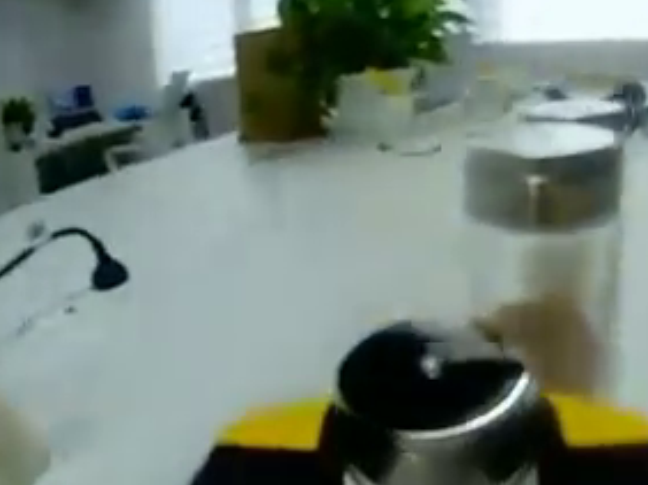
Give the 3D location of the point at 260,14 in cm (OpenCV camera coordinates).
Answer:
(-50.7, -155.0, 308.0)

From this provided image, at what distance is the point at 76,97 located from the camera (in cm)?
288.7

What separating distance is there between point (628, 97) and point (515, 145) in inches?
26.95

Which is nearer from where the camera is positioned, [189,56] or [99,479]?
[99,479]

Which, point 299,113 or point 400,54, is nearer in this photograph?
point 400,54

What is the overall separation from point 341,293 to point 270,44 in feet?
2.583

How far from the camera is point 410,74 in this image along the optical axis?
0.853 metres

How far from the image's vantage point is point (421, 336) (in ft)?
0.373

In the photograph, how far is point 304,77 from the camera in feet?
2.875

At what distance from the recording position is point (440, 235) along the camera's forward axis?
402 millimetres

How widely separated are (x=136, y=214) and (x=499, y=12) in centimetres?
220.1

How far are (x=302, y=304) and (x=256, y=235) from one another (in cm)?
16.5

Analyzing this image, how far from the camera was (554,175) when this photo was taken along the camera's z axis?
0.127 metres

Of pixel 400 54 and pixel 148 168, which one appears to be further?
pixel 148 168

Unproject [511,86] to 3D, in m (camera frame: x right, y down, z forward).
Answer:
(0.444, -0.378, 1.050)

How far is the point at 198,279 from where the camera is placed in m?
0.394

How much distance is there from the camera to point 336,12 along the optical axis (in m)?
0.806

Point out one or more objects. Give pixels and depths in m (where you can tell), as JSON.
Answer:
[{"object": "small stand", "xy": [111, 272], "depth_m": 0.398}, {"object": "seasoning bottle", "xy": [433, 421], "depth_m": 0.089}, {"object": "potted plant", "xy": [373, 24], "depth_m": 0.813}, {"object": "clear jar", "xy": [541, 247]}]
